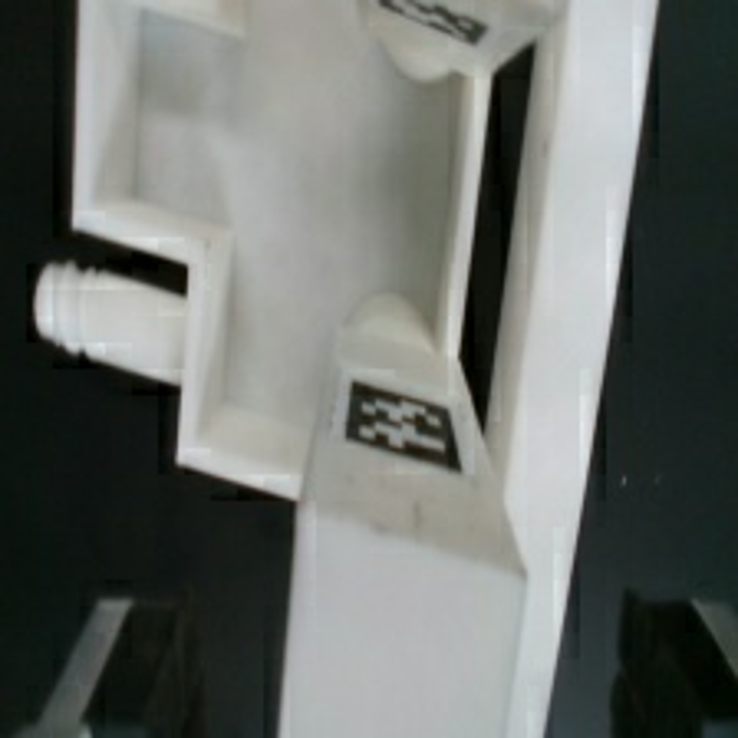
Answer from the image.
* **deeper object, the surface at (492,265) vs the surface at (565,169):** surface at (492,265)
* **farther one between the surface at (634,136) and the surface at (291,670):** surface at (634,136)
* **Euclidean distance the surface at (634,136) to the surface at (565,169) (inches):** 0.6
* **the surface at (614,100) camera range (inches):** 4.9
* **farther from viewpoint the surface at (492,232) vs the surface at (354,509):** surface at (492,232)
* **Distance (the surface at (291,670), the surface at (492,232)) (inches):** 4.2
